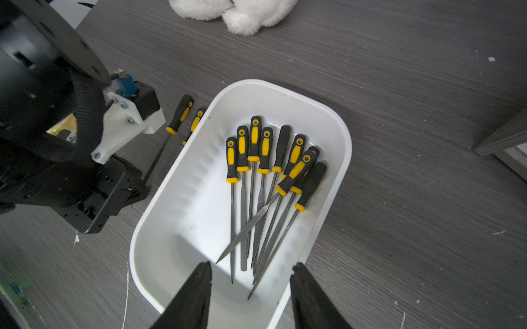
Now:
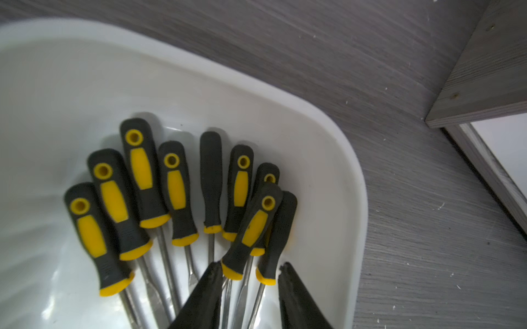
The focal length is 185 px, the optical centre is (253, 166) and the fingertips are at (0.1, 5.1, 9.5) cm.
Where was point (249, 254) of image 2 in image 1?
[291, 186]
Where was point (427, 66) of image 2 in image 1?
[478, 107]
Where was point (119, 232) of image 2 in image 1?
[239, 158]
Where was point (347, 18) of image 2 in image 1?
[390, 76]
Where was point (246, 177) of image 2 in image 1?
[299, 149]
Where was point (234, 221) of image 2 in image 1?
[289, 169]
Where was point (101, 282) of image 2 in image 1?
[227, 175]
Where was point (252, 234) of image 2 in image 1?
[295, 172]
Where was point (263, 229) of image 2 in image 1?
[301, 171]
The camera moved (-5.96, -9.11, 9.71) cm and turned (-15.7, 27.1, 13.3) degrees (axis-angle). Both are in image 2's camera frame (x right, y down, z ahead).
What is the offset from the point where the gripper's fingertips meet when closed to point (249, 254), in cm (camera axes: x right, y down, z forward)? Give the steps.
Match in image 1: (291, 186)
Lens distortion: small
With the camera's turn undone = (291, 186) rotated by (15.7, -27.1, -13.3) degrees = (199, 135)
Parallax in y = 135 - 254 = -119 px
Pixels from centre = 135 - 166 = -31 px
Depth = (focal length × move down - pixels from centre × move ahead) / parallax = (185 × (-9.11) - (-31) × 9.71) / (-119) = (-1685.35 - (-301.01)) / (-119) = -1384.34 / (-119) = 11.6 cm
Right of the camera ≈ -0.3 cm
Down from the camera ≈ 5.2 cm
From the fingertips = (right, down, depth) - fingertips = (-0.3, 5.2, 11.6) - (0.1, 5.1, 9.5) = (-0.4, 0.1, 2.1) cm
Between the fingers? no
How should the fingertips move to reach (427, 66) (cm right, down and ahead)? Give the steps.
Match in image 1: (478, 107)
Lens distortion: small
With the camera's turn undone = (478, 107) rotated by (15.7, -27.1, -13.3) degrees = (330, 42)
Parallax in x = 330 - 427 = -97 px
Pixels from centre = 330 - 253 = 77 px
Depth = (focal length × move right - pixels from centre × move ahead) / parallax = (185 × (-5.96) - 77 × 9.71) / (-97) = (-1102.6 - 747.67) / (-97) = -1850.27 / (-97) = 19.1 cm
Right of the camera ≈ 18.0 cm
Down from the camera ≈ -9.6 cm
From the fingertips = (right, down, depth) - fingertips = (18.0, -9.6, 19.1) - (0.1, 5.1, 9.5) = (17.9, -14.7, 9.6) cm
Between the fingers? no
